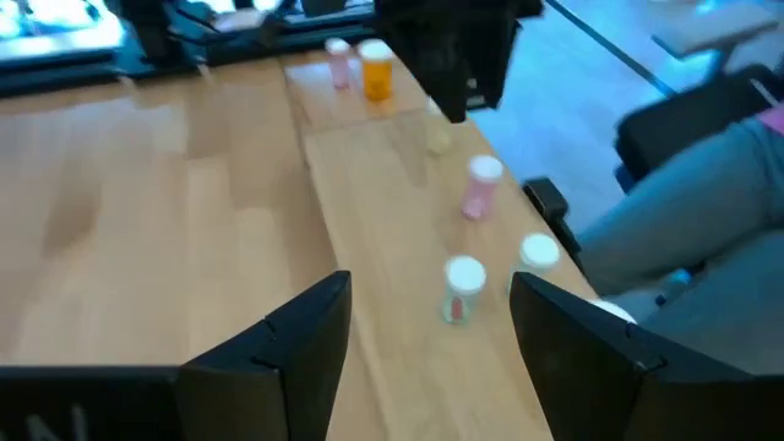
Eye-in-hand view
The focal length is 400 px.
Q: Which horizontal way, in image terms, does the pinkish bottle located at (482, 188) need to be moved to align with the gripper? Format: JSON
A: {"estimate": "left"}
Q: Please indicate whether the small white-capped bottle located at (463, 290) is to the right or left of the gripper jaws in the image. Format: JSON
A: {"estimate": "right"}
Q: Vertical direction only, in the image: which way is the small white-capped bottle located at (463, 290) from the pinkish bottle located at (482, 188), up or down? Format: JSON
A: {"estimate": "down"}
